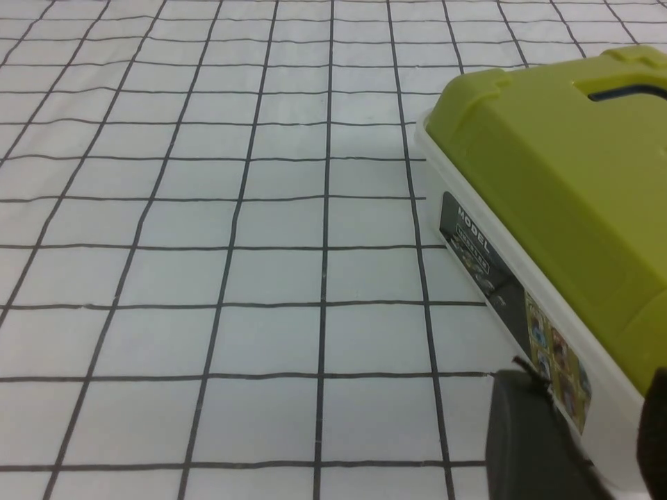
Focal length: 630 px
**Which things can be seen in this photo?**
A plastic case, a grid-patterned surface and black gripper fingers

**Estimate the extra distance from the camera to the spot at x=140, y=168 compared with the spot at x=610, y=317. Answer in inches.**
Depth difference is 8.0 inches.

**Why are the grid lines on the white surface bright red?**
The grid lines are not red; they are dark, close to black.

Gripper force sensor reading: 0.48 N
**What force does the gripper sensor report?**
The gripper force sensor reports 0.48 N.

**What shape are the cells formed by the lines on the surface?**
Four-sided, like squares or rectangles

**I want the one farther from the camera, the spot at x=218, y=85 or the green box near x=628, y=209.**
It's the spot at x=218, y=85.

